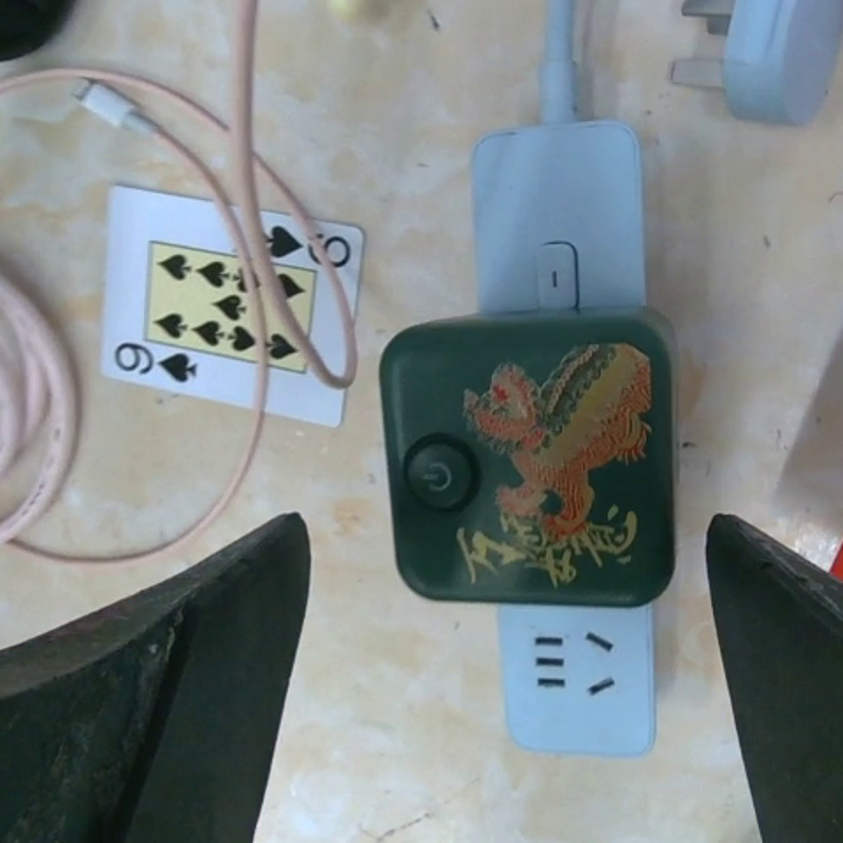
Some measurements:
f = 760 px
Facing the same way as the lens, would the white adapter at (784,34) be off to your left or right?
right

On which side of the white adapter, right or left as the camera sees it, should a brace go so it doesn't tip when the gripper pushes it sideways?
right

